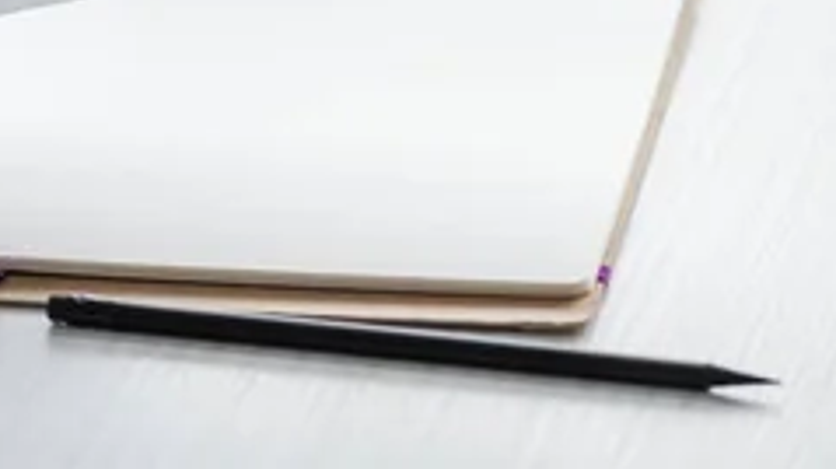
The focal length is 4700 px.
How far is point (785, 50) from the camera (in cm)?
123.0
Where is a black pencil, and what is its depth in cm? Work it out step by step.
Position in the image: (390, 348)
Edge pixels: (47, 306), (774, 383)
Size in pixels = √((774 - 47)² + (383 - 306)²) = 731 px
True size ≈ 17.4 cm
Distance from the camera = focal length · true size / size in pixels = 4700 · 17.4 / 731 = 111.9 cm
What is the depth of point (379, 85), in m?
1.200
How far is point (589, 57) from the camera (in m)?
1.211
